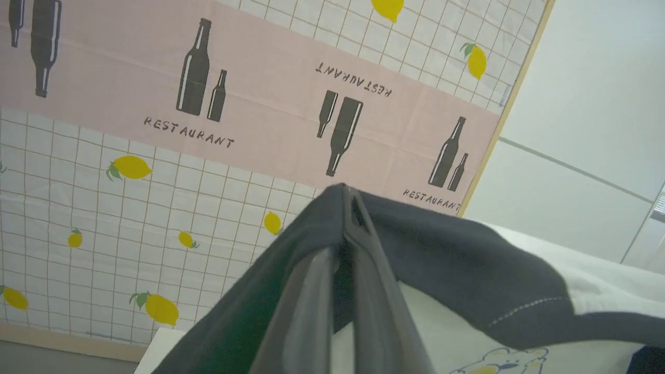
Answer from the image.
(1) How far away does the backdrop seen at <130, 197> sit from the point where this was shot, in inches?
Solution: 21.4 in.
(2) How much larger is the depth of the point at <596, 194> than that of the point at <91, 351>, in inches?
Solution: 14.7 in.
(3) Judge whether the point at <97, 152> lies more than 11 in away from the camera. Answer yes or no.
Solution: Yes.
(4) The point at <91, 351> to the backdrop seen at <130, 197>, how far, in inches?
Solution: 18.7 in.
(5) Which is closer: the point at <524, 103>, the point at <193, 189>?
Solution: The point at <193, 189>.
